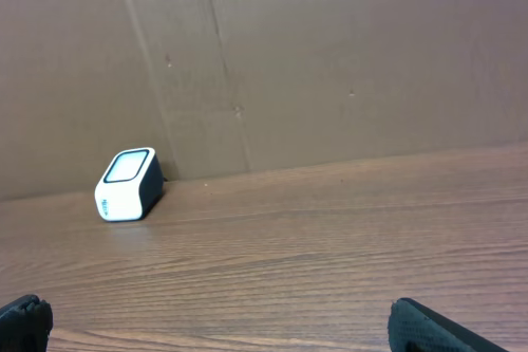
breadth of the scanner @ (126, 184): 12.4 centimetres
